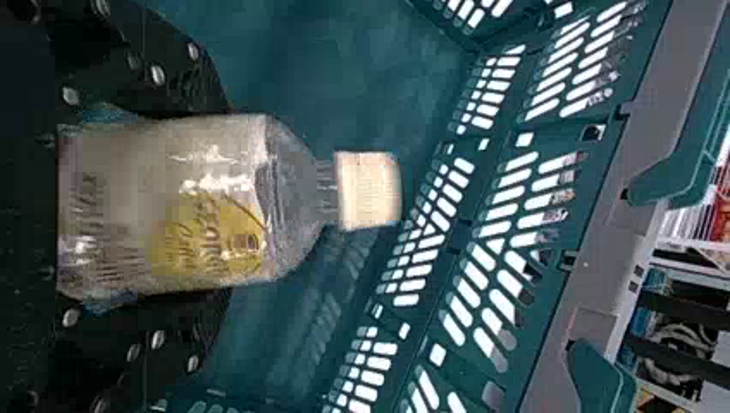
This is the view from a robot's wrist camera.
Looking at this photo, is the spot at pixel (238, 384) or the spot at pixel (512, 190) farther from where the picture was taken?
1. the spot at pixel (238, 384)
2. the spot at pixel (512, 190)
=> 1
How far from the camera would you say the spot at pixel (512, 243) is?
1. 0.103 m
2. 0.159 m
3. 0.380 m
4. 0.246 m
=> 4
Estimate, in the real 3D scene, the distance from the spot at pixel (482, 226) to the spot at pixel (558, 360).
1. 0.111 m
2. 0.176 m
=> 1
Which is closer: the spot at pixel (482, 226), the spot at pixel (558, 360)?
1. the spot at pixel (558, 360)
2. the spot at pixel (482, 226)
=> 1
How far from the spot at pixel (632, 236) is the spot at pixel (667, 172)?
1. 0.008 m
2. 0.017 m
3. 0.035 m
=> 3
